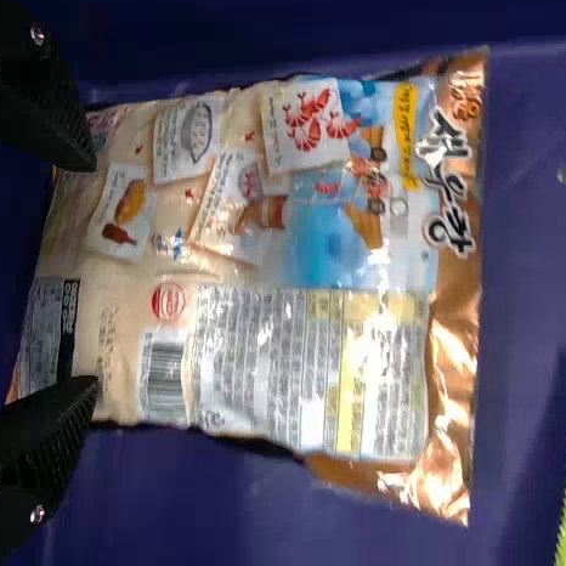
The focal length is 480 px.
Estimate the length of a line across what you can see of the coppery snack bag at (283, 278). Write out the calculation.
Physical size ≈ 18.3 cm
Edge pixels: (37, 266), (479, 288)
Apparent size = sqrt((479 - 37)^2 + (288 - 266)^2) = 443 px
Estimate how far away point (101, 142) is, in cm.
21.0
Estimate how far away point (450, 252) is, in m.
0.170
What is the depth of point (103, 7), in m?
0.199
